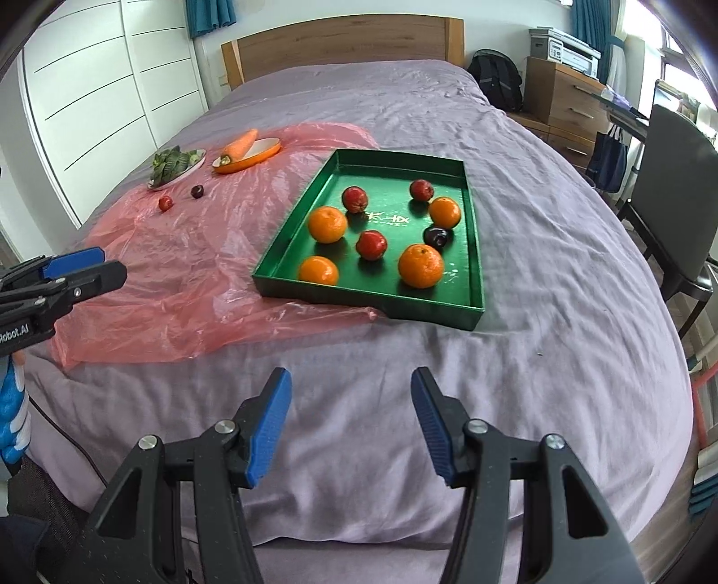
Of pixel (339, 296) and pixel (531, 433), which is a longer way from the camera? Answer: pixel (339, 296)
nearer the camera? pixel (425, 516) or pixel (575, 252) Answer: pixel (425, 516)
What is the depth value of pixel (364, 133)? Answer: 19.7 in
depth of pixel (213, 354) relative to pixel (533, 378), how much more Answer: 2.1 in
